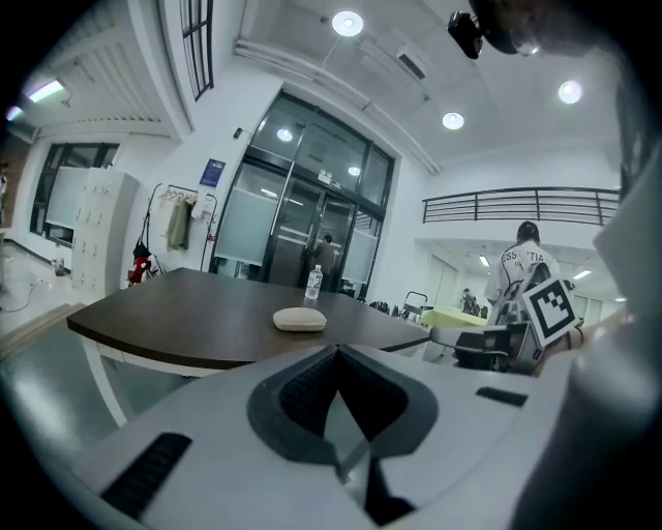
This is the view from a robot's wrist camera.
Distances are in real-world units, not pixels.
From the point at (473, 208) to the point at (274, 370) it is 4.8m.
The camera is separated from the point at (434, 204) by 3.9m.
The z-distance from the camera to the point at (442, 318) is 1.5m.
